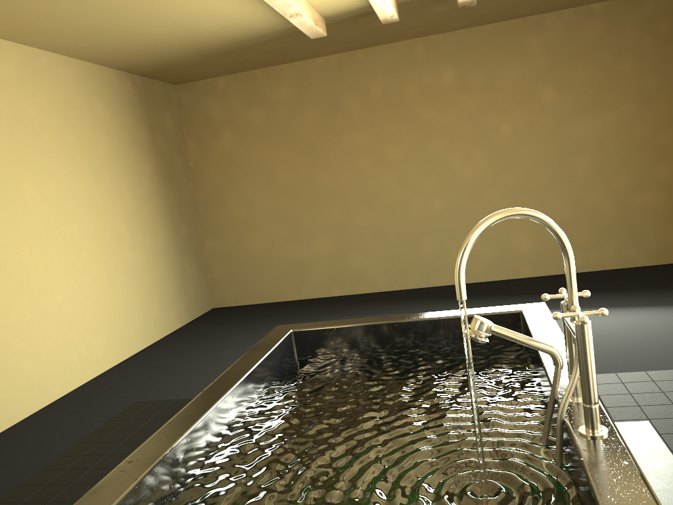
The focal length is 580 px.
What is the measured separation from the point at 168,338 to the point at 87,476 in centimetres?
286

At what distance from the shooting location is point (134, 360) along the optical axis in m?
5.14

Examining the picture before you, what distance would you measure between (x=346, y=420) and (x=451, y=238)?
15.9 feet

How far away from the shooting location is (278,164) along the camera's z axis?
6.63 meters

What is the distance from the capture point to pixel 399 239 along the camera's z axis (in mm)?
6455

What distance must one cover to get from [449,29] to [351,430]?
5.25 metres

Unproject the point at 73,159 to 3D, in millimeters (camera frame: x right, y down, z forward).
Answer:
(-2183, -699, 4844)

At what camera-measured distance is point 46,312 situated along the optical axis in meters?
4.34

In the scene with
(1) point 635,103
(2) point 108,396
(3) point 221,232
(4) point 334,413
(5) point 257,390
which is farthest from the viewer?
(3) point 221,232

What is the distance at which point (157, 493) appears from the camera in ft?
4.23

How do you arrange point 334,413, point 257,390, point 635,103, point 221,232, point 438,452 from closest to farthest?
1. point 438,452
2. point 334,413
3. point 257,390
4. point 635,103
5. point 221,232

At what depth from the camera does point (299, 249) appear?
6.71 metres

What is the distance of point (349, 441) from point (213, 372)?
313 cm

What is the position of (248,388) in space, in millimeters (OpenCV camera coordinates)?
(-279, 458, 1837)

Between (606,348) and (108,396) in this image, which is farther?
(108,396)

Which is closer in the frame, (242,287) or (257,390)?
(257,390)

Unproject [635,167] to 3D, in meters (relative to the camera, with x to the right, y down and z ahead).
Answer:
(3.00, -0.77, 5.85)

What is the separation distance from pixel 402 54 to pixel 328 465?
214 inches

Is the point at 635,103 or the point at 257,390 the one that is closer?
the point at 257,390

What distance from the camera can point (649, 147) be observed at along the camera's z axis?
19.0ft

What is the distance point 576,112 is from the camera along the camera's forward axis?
590cm

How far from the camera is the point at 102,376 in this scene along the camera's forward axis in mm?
4787

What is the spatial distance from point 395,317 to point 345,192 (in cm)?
432
